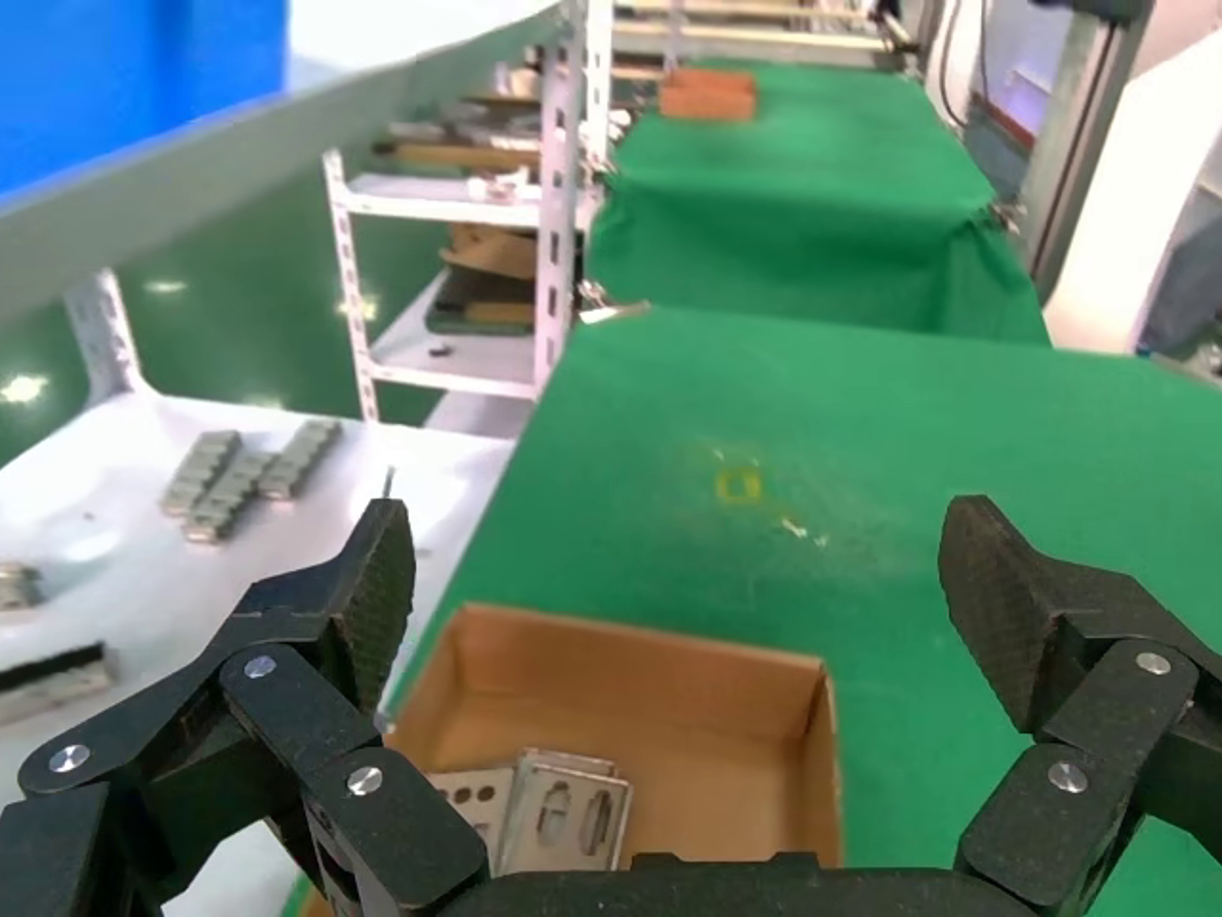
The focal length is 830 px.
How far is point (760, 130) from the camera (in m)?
1.505
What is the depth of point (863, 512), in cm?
57.3
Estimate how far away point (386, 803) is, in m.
0.084
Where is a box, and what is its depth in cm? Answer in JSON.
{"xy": [701, 94], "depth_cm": 155.4}
